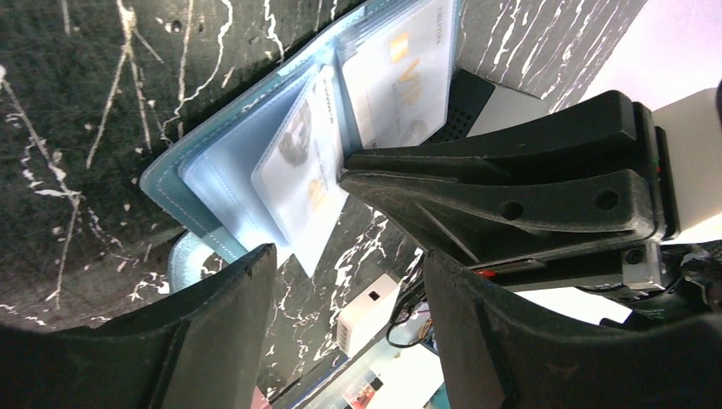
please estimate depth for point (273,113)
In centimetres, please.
13.0
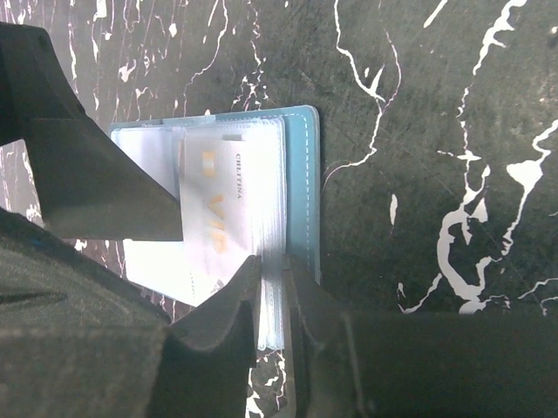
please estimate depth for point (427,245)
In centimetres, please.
12.1
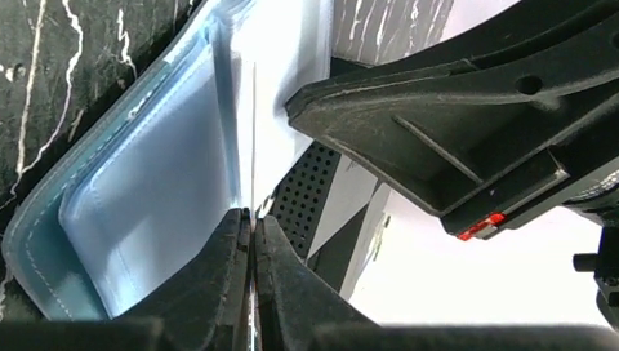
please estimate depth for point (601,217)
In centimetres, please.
27.9
